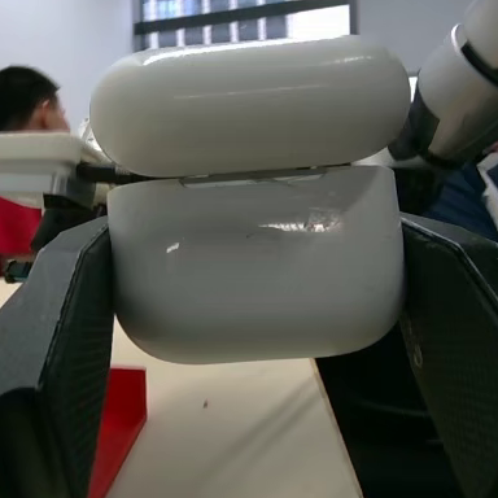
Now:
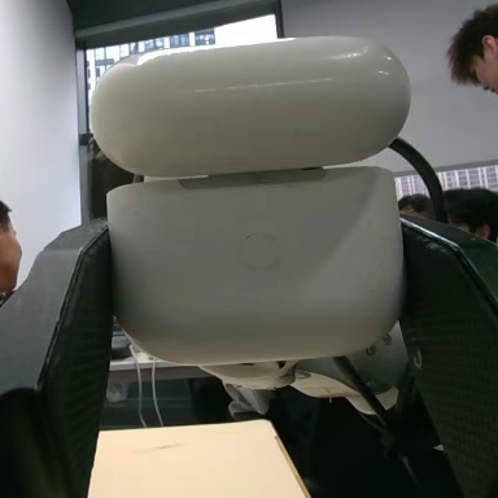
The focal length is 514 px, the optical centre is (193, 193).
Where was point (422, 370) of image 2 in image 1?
on the gripper
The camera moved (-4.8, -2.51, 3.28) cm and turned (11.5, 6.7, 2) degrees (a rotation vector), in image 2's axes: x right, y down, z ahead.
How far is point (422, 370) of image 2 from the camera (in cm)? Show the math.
Same point in image 1: it moves with the camera, so can't triangulate
Depth by eye ≈ 8.6 cm
